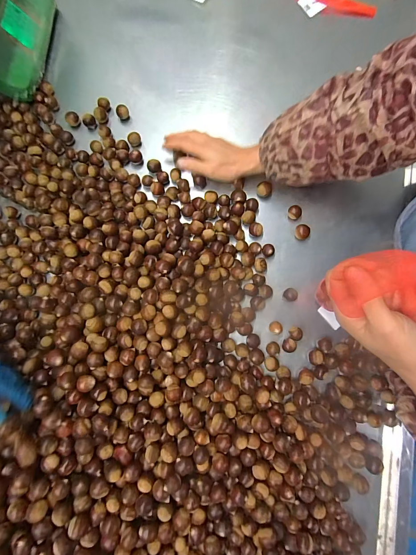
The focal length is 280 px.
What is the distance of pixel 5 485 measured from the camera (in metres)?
0.333

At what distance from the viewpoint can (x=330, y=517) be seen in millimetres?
383

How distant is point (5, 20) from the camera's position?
465 millimetres

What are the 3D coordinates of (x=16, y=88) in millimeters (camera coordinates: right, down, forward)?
(-329, -325, 478)

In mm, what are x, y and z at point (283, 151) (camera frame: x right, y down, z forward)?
(108, -181, 400)

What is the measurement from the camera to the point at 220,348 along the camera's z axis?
1.430 ft

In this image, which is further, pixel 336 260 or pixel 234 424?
pixel 336 260

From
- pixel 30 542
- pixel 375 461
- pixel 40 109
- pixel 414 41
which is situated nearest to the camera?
pixel 414 41

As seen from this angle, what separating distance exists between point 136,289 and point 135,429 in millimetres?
193

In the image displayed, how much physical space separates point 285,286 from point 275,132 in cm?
23.4

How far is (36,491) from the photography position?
0.332 metres

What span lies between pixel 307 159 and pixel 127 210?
11.51 inches

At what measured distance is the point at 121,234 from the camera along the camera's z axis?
17.49 inches

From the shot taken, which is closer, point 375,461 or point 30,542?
point 30,542

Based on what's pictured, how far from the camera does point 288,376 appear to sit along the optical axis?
0.415 m

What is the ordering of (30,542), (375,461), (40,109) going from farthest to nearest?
(40,109) > (375,461) > (30,542)

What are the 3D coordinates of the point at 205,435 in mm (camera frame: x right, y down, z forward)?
(-4, 219, 385)

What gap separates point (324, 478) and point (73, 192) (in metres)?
0.583

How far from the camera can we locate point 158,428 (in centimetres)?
38.7

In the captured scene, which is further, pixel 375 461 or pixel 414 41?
pixel 375 461

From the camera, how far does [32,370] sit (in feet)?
1.295

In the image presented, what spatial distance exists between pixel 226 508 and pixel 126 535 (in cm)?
13.0

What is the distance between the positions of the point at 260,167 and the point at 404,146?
0.608 ft
